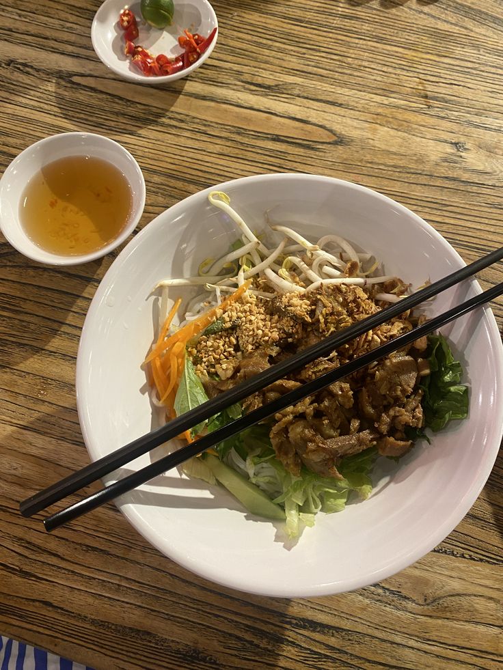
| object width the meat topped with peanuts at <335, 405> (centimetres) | 9.3 |
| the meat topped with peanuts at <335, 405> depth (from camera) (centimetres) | 33.3 |
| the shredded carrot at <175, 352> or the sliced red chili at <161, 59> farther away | sliced red chili |
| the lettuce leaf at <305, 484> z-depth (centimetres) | 33.0 |
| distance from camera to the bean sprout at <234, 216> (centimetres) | 35.4 |
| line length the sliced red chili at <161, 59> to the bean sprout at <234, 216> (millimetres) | 146 |
